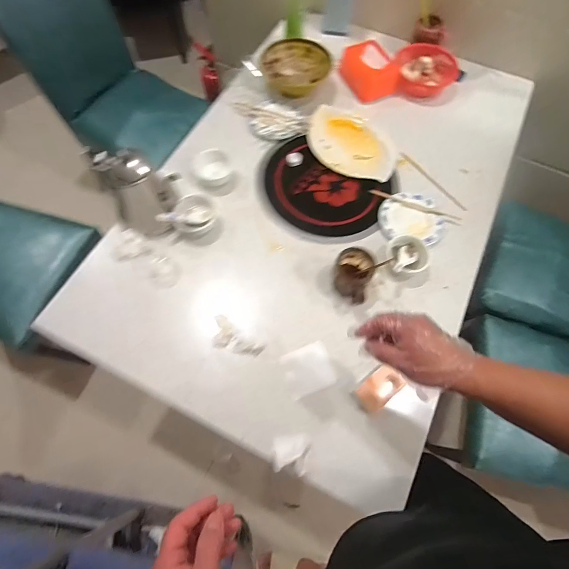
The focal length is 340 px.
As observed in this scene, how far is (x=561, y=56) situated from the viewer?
1.181 meters

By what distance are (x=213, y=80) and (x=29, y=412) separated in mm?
1541

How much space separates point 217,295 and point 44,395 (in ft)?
3.329

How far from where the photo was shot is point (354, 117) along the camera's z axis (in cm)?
94.9

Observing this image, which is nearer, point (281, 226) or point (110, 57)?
point (281, 226)

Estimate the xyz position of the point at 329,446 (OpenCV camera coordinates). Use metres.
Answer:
(0.083, 0.300, 0.633)

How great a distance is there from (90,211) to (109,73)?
2.066 feet

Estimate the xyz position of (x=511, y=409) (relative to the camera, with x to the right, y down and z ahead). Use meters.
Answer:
(0.249, 0.137, 0.375)

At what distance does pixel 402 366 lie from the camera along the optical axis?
1.358ft

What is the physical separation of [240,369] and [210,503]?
310 millimetres

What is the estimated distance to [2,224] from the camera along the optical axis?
3.717ft

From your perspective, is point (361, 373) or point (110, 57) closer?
point (361, 373)

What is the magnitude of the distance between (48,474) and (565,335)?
6.070ft

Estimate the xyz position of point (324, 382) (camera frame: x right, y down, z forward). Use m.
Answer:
(0.080, 0.194, 0.680)

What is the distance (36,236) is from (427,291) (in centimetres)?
130.0

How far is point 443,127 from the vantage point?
914mm

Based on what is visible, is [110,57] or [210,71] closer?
[110,57]

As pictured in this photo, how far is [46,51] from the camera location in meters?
1.105

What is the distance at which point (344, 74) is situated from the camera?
3.126ft

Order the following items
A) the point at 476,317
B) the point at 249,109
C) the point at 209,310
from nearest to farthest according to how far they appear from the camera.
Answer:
1. the point at 209,310
2. the point at 249,109
3. the point at 476,317

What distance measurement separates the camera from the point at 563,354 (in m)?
1.048

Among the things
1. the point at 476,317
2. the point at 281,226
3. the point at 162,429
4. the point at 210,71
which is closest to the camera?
the point at 281,226

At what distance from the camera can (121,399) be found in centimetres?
143.9
